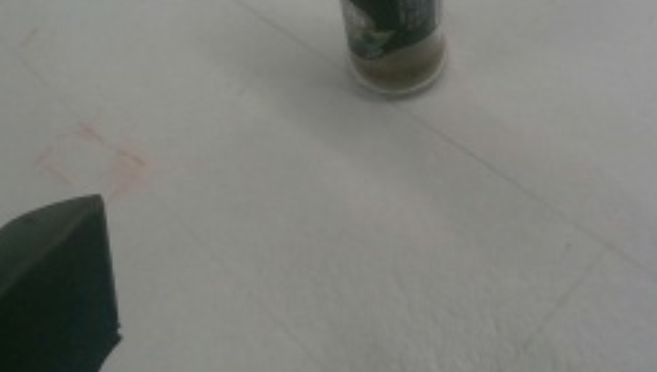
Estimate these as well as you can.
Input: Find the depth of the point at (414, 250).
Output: 19.9cm.
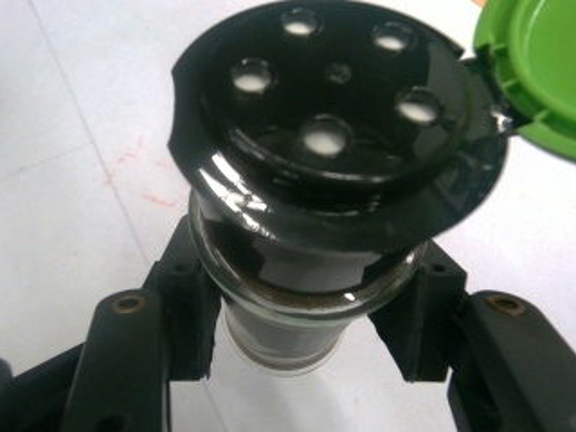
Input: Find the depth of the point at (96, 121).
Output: 22.9cm.
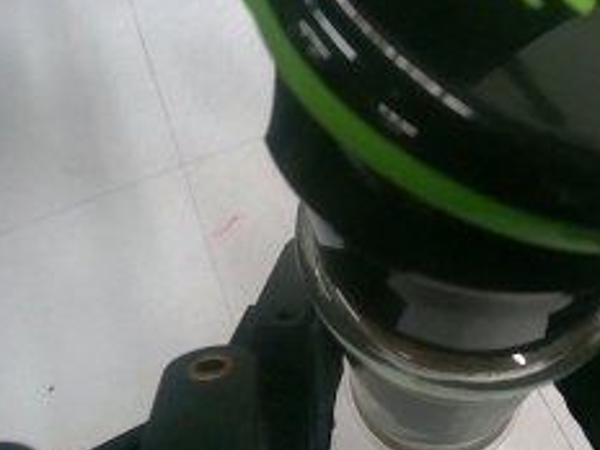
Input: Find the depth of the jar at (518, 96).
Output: 4.1cm.
